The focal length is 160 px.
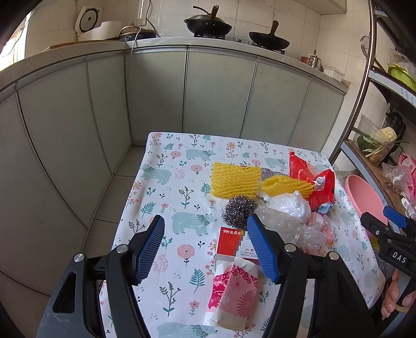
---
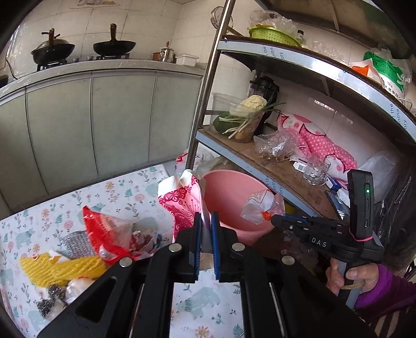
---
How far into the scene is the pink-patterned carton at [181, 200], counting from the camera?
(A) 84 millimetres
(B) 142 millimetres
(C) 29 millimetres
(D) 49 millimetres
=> (B) 142 millimetres
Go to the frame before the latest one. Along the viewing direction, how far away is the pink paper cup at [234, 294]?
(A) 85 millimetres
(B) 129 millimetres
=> (B) 129 millimetres
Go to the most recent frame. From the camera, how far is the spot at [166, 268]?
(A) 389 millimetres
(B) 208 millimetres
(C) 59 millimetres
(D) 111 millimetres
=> (C) 59 millimetres
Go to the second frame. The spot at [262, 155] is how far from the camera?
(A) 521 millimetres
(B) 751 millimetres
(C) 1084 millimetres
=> (A) 521 millimetres
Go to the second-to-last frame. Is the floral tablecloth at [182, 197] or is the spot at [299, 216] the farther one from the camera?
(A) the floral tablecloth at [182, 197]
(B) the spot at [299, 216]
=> (A) the floral tablecloth at [182, 197]
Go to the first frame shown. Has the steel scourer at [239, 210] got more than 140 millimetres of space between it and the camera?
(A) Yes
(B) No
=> (A) Yes
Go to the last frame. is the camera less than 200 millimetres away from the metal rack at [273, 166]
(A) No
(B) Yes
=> (A) No
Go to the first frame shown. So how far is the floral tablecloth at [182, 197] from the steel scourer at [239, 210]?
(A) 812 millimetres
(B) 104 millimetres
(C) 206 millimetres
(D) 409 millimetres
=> (B) 104 millimetres
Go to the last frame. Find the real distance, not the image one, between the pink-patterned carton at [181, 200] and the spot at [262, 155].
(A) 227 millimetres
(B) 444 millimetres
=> (B) 444 millimetres
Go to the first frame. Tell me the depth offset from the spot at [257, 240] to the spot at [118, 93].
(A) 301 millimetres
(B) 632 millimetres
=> (B) 632 millimetres
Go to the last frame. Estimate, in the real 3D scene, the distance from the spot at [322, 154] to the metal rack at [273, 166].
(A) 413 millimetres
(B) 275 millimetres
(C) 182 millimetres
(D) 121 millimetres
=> (B) 275 millimetres
